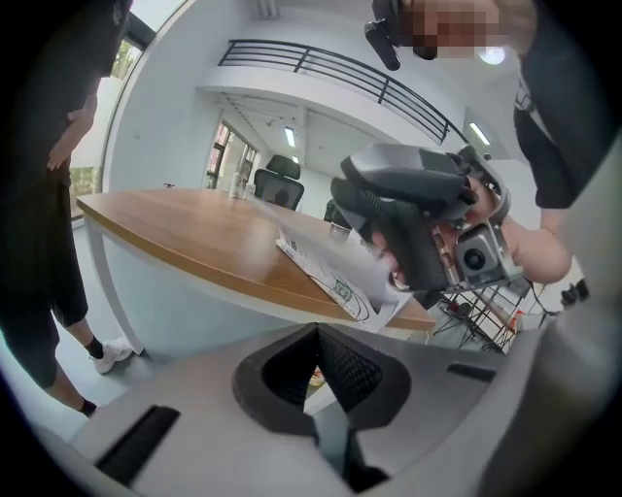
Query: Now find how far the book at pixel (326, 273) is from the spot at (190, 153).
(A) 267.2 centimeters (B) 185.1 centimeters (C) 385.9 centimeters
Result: C
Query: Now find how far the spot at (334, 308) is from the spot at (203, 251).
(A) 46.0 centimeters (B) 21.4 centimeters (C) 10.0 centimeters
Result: B
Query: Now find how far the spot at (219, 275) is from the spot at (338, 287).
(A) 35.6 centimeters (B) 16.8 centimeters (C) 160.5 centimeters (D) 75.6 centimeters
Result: B
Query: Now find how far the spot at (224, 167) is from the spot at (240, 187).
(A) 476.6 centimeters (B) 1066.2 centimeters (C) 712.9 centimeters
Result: A
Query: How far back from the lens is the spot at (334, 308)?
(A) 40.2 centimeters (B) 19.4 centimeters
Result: B
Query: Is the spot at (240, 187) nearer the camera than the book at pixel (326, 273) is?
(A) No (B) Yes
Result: A
